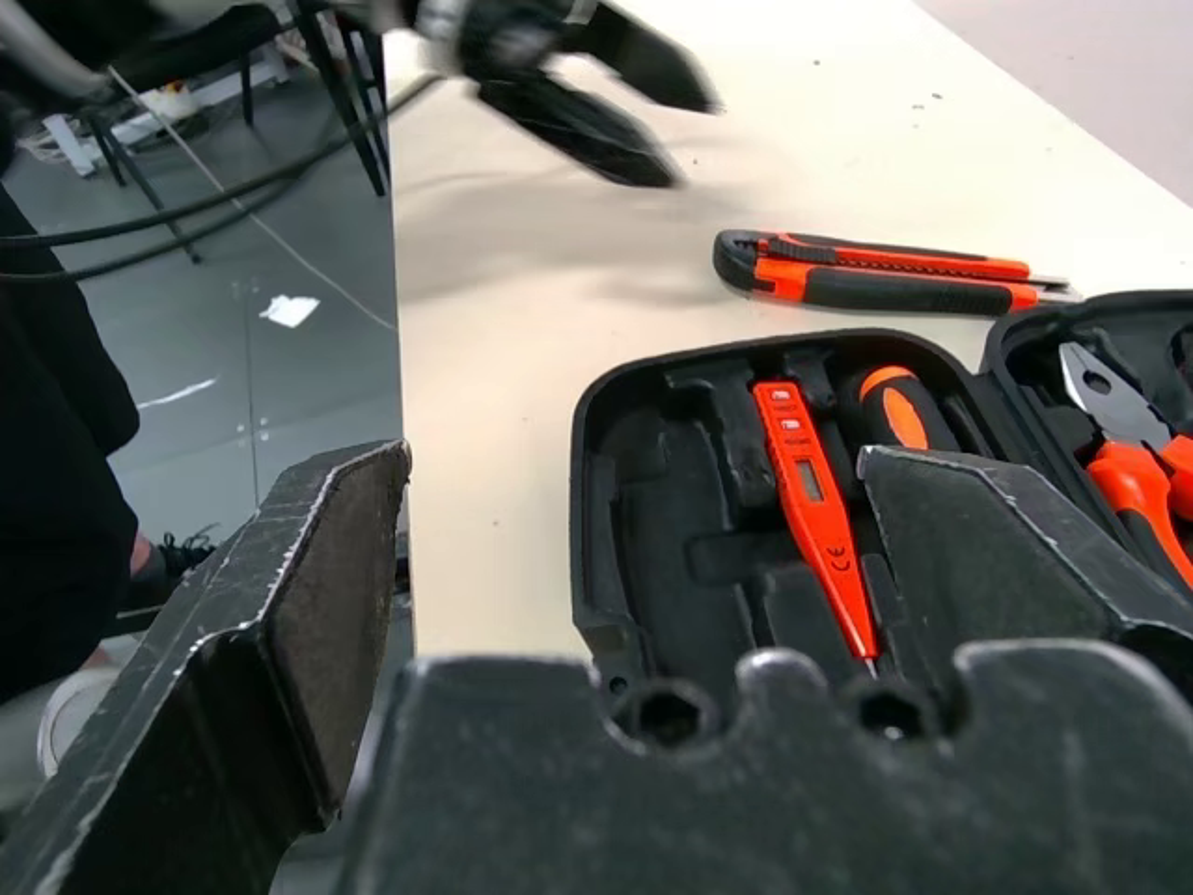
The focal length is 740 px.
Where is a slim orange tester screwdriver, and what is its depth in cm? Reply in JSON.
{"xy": [813, 495], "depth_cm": 23.4}
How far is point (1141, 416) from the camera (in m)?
0.240
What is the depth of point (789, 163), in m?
0.402
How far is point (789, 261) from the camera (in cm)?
32.2
